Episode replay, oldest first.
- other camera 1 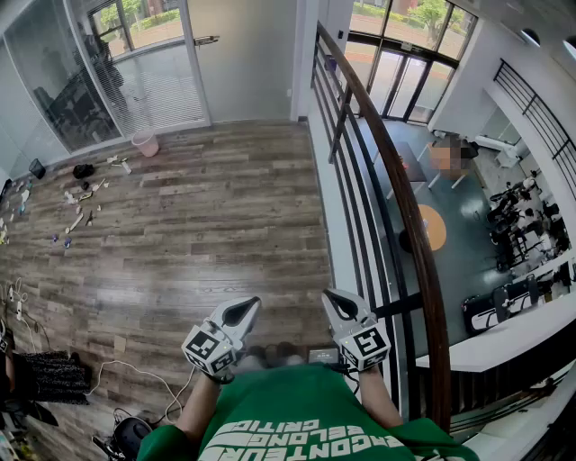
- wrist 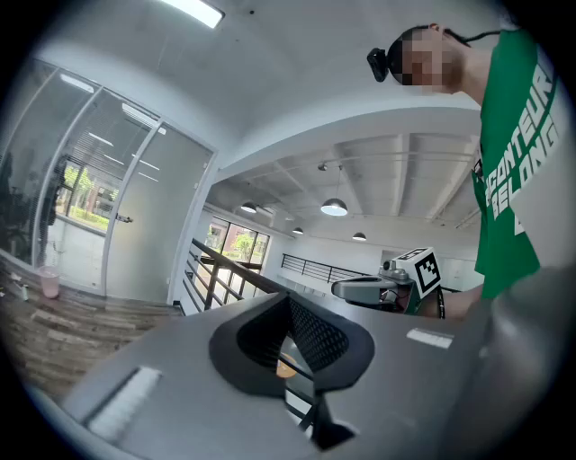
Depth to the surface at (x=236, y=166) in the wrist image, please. roughly 1.75 m
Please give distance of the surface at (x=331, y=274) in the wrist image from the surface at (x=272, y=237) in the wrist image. roughly 3.62 m
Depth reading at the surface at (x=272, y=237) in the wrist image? roughly 7.41 m
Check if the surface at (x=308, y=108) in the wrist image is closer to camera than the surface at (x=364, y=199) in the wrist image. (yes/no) yes
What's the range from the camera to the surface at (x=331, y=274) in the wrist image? roughly 6.06 m
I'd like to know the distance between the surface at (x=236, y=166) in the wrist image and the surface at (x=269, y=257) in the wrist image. roughly 6.11 m
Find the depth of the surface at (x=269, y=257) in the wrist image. roughly 7.29 m
